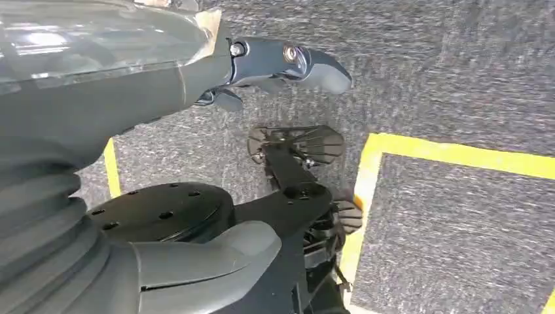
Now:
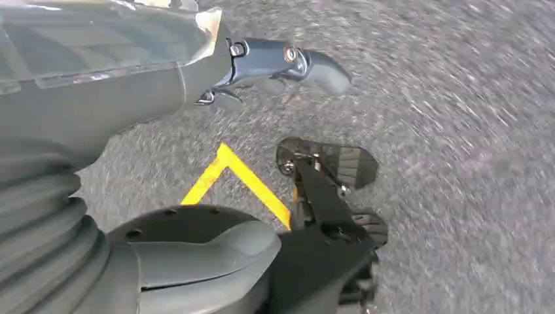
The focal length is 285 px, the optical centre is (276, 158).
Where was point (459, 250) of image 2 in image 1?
[424, 204]
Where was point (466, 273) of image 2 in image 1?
[433, 223]
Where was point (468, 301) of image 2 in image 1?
[439, 248]
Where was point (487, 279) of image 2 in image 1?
[451, 225]
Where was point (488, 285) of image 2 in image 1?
[453, 231]
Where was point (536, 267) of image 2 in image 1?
[490, 207]
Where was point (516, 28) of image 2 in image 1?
out of view
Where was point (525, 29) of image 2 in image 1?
out of view
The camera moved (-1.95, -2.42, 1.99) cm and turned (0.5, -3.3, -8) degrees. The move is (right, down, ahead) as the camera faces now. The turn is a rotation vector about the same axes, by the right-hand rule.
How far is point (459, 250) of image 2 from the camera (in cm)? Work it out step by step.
Match in image 1: (424, 204)
Lens distortion: small
Corrected for the turn = (424, 204) rotated by (-0.5, 3.3, 8) degrees = (437, 230)
Parallax in x = 437 - 459 = -22 px
Pixels from centre = 437 - 276 = 161 px
Depth = (focal length * move right - pixels from centre * move ahead) / parallax = (285 * (-1.95) - 161 * 1.99) / (-22) = (-555.75 - 320.39) / (-22) = -876.14 / (-22) = 39.8 cm
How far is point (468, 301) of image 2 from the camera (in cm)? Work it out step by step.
Match in image 1: (439, 248)
Lens distortion: small
Corrected for the turn = (439, 248) rotated by (-0.5, 3.3, 8) degrees = (447, 278)
Parallax in y = 278 - 301 = -23 px
Pixels from centre = 278 - 158 = 120 px
Depth = (focal length * move down - pixels from centre * move ahead) / parallax = (285 * (-2.42) - 120 * 1.99) / (-23) = (-689.7 - 238.8) / (-23) = -928.5 / (-23) = 40.4 cm
